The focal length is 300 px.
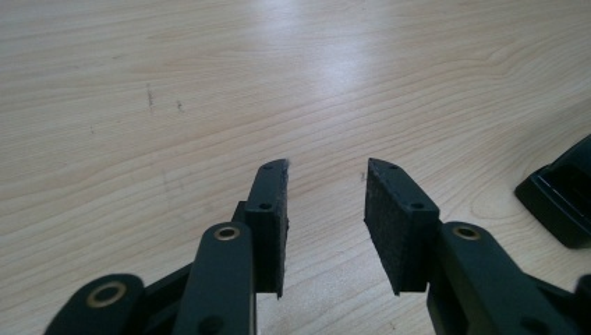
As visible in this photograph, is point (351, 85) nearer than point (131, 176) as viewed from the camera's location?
No

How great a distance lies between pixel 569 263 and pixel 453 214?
2.45 inches

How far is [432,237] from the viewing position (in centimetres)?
7.2

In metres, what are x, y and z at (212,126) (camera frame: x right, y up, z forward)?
(-0.063, 0.030, 0.227)

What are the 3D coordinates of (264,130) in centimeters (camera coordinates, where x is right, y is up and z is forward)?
(-2.4, 2.7, 22.6)

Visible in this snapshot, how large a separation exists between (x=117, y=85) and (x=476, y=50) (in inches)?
13.47

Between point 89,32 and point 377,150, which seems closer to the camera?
point 377,150

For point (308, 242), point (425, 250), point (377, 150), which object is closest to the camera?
point (425, 250)

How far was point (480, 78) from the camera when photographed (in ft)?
0.90

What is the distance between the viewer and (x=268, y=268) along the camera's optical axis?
0.08m

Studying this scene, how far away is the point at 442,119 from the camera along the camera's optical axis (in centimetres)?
24.0

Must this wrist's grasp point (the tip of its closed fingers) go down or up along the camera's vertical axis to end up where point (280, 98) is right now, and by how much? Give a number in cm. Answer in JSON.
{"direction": "up", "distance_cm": 6.4}

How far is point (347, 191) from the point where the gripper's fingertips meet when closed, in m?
0.08

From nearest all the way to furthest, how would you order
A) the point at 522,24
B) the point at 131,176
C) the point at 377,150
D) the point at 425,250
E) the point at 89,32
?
the point at 425,250, the point at 131,176, the point at 377,150, the point at 89,32, the point at 522,24

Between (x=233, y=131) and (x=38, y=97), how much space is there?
0.542 feet

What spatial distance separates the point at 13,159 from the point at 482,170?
0.32 meters

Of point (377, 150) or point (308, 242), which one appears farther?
point (377, 150)

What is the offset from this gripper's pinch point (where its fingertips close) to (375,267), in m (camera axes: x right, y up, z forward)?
(0.033, -0.046, 0.049)

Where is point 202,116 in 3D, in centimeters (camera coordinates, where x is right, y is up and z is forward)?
(-7.2, 3.9, 23.3)

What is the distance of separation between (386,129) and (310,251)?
0.12 m

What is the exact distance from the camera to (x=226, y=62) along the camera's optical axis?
0.919ft

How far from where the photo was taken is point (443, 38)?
32.0 centimetres

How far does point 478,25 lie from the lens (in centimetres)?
34.2

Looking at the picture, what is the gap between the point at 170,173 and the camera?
0.648ft

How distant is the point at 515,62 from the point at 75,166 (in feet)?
1.27

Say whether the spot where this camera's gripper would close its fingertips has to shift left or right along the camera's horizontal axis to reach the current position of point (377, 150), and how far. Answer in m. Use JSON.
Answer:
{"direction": "right", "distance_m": 0.048}

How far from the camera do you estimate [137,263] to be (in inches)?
6.30
